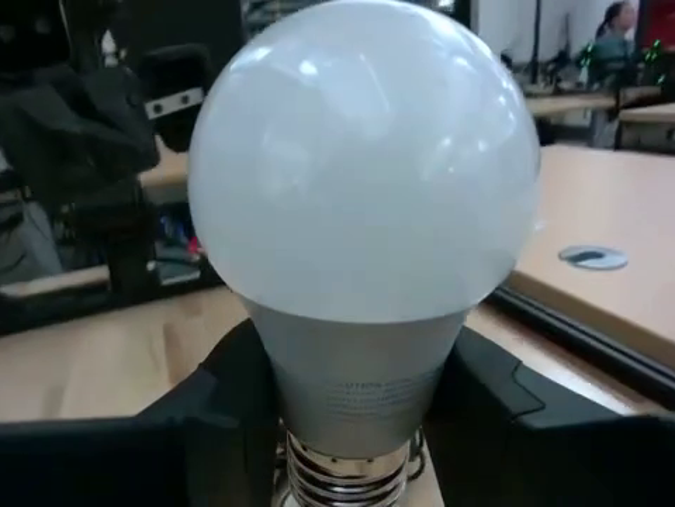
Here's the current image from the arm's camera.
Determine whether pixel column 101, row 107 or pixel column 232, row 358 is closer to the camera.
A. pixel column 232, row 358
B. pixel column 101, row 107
A
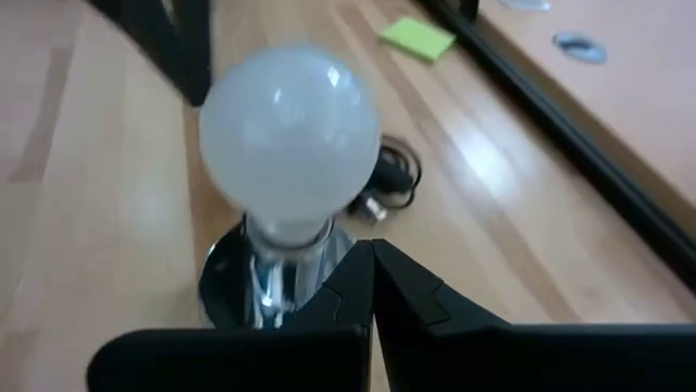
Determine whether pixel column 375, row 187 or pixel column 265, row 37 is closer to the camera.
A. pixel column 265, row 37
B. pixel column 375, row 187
B
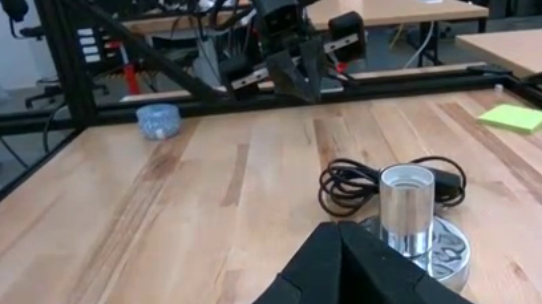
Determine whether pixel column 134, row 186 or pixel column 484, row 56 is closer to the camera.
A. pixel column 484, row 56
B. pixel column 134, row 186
B
